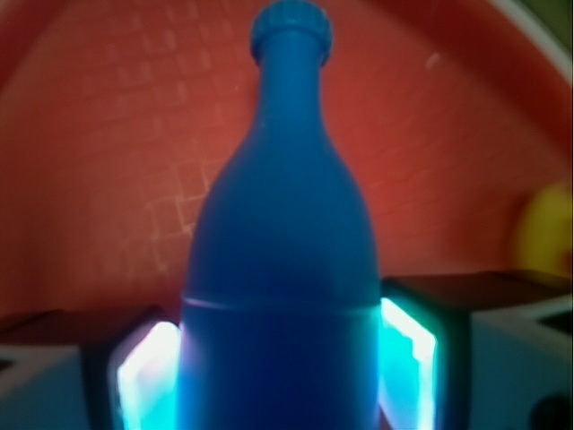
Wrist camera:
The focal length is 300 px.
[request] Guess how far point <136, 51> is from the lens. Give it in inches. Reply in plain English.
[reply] From the viewpoint of this photo, point <136, 51> is 3.4 inches away.
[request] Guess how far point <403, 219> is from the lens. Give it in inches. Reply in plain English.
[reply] From the viewpoint of this photo, point <403, 219> is 3.5 inches away.
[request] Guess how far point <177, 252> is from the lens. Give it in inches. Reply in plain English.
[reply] From the viewpoint of this photo, point <177, 252> is 3.2 inches away.
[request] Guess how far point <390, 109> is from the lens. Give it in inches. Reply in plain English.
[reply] From the viewpoint of this photo, point <390, 109> is 3.7 inches away.
